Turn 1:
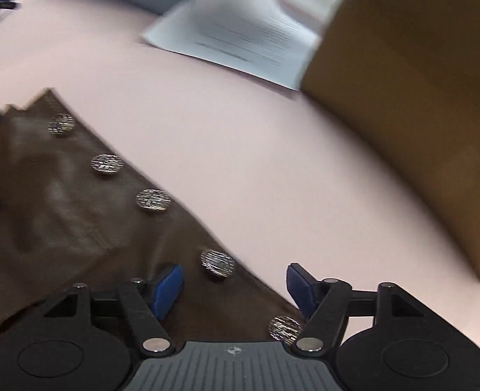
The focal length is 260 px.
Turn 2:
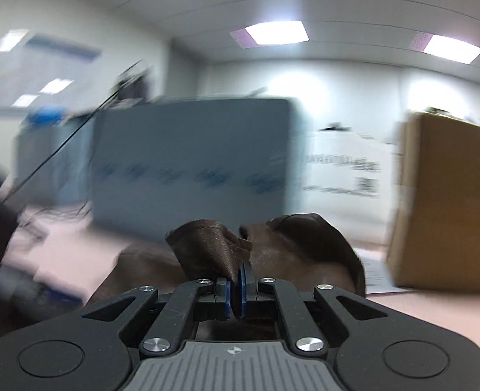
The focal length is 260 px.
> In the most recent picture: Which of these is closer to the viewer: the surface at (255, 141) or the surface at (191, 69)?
The surface at (255, 141).
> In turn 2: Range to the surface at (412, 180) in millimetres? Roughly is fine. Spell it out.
Three hundred thirty-seven millimetres.
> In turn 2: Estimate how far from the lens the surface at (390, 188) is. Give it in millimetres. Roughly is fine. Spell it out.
Five hundred sixty-three millimetres.
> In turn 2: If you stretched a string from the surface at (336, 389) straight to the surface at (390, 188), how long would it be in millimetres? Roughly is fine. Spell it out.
Six hundred thirty-two millimetres.
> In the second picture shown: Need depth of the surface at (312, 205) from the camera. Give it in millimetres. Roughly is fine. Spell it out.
Five hundred ninety-six millimetres.
